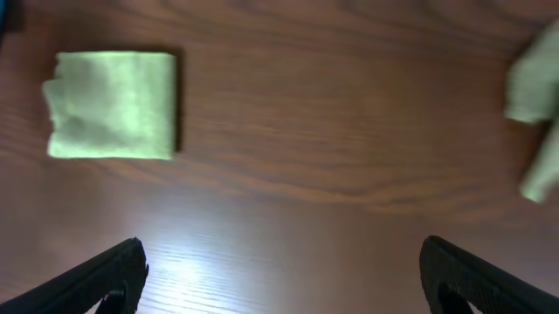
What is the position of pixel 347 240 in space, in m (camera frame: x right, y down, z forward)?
(0.088, 0.107, 0.356)

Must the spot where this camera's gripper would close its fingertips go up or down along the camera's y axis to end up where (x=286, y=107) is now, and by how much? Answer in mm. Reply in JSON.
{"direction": "up", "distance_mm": 96}

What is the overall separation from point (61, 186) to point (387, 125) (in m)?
0.433

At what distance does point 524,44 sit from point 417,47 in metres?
0.129

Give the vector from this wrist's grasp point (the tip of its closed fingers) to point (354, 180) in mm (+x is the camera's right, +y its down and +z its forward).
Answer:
(97, -3, 261)

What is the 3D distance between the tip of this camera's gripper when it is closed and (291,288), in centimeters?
29.7

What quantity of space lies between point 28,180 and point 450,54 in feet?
1.882

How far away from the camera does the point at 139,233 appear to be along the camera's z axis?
366 millimetres

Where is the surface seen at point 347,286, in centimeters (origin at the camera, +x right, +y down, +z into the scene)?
(8.9, 16.5, 35.6)

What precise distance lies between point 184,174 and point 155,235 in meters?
0.088

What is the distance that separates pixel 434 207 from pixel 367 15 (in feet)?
0.838

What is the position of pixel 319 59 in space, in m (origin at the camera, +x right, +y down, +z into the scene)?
(0.054, -0.122, 0.359)

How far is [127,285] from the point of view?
84mm

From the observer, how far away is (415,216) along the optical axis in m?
0.352

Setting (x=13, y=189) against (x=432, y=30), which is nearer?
(x=432, y=30)

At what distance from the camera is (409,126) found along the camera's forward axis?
13.88 inches

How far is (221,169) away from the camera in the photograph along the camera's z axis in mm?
364

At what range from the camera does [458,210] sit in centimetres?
34.9

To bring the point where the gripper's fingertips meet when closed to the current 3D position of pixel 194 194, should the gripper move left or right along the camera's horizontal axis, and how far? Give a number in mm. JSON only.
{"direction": "left", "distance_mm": 106}

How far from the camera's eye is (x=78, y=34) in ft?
1.229

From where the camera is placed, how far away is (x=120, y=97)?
1.197ft

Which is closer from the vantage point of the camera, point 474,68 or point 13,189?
point 474,68

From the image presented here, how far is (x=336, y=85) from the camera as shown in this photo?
35.7cm

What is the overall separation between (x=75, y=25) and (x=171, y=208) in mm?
277
